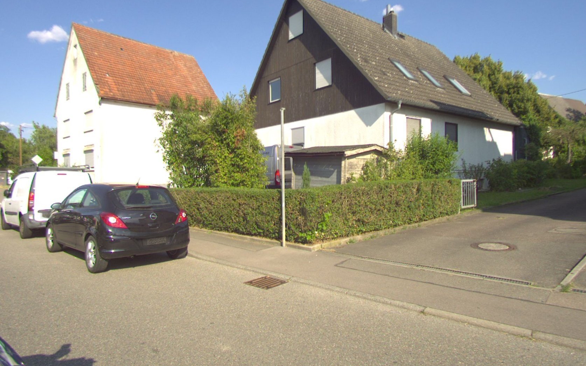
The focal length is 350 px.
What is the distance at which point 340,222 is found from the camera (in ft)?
24.6

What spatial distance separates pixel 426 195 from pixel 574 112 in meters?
77.9

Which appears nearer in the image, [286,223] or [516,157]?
[286,223]

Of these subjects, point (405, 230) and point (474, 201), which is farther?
point (474, 201)

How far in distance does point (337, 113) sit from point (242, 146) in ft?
22.3

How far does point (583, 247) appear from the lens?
600 centimetres

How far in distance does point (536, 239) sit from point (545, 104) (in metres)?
31.8

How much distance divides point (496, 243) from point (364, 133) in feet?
25.9

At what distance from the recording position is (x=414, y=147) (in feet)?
40.6

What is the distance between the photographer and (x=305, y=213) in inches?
290

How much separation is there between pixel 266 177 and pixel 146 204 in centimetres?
446

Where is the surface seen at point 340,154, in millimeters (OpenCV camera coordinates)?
(1395, -814, 10297)

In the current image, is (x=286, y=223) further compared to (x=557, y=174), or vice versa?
(x=557, y=174)

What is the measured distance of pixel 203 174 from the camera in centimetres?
1164

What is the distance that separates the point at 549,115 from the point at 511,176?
1921 cm

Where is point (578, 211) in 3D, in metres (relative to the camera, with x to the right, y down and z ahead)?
(8.43, 0.80, 10.65)

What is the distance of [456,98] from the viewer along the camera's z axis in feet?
57.5

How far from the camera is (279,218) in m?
7.63

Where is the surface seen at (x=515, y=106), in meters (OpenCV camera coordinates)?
(20.09, -6.73, 32.22)

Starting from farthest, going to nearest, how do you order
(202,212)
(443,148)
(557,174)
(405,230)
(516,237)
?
(557,174) → (443,148) → (202,212) → (405,230) → (516,237)

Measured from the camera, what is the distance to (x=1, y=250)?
729cm

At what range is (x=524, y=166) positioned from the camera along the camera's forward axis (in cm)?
1996

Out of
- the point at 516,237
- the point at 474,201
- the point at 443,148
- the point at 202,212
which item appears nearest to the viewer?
the point at 516,237
